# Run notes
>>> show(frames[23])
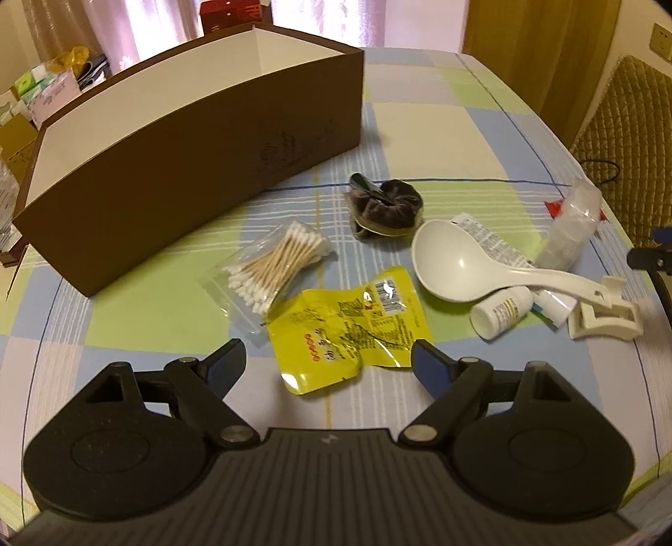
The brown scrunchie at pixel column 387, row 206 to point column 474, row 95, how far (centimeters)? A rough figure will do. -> 36
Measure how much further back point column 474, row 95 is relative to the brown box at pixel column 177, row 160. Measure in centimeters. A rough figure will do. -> 22
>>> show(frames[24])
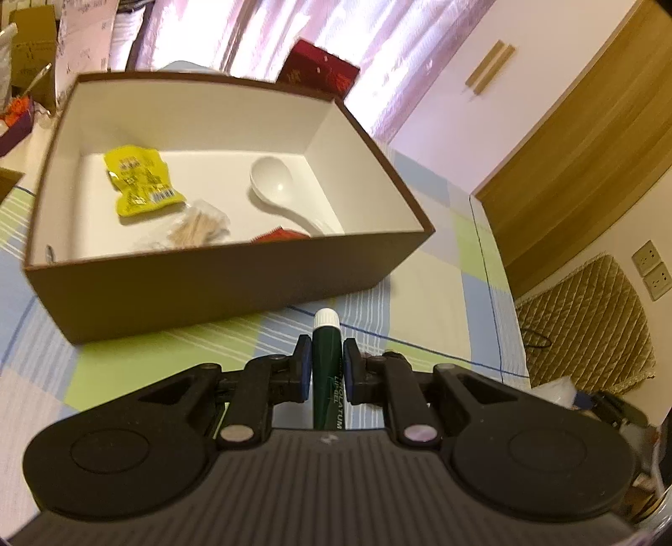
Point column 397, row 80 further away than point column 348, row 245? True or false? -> true
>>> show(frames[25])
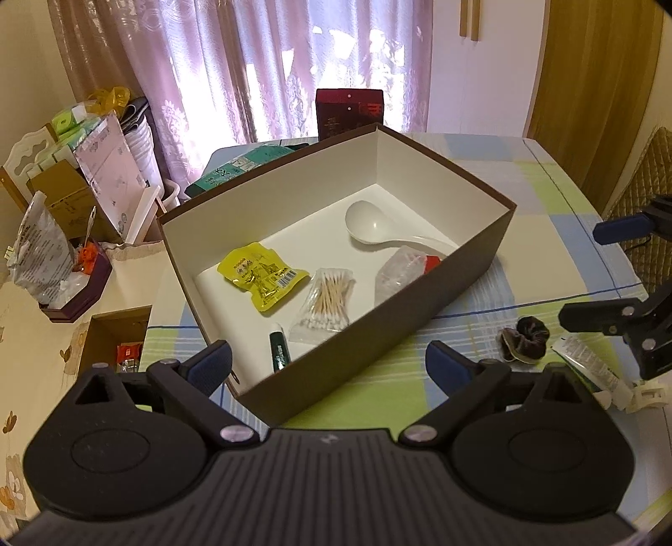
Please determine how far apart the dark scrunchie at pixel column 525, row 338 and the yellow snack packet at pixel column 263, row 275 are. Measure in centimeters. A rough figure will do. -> 32
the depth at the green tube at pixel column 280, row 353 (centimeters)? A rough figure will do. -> 34
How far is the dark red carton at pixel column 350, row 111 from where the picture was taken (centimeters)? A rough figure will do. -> 43
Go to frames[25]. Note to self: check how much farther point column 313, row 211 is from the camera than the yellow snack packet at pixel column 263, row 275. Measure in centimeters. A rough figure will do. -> 8
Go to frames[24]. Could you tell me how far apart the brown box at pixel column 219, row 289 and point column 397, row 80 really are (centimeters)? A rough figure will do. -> 141
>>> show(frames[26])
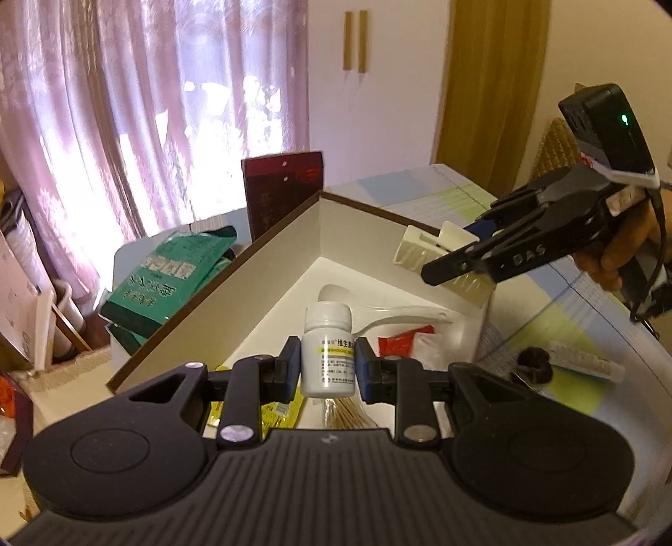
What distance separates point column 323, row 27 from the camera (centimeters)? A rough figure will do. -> 95
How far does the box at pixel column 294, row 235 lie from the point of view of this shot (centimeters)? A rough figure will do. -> 39
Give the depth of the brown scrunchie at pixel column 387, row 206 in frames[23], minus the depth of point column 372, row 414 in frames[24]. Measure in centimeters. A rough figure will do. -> -5
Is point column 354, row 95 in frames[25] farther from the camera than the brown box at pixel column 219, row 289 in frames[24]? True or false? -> true
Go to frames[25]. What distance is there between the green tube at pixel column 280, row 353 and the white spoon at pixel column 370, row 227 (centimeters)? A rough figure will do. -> 22
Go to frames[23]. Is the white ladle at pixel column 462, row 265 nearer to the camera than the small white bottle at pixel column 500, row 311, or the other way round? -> small white bottle
